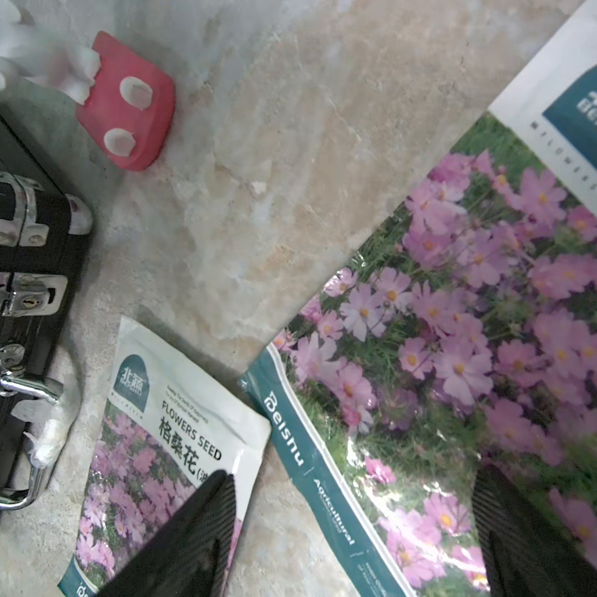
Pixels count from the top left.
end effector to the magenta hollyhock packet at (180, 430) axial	50 mm.
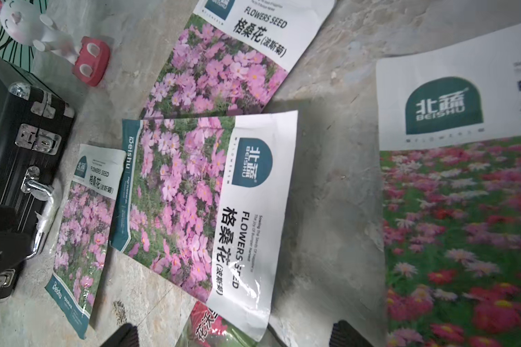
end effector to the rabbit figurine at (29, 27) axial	242 mm.
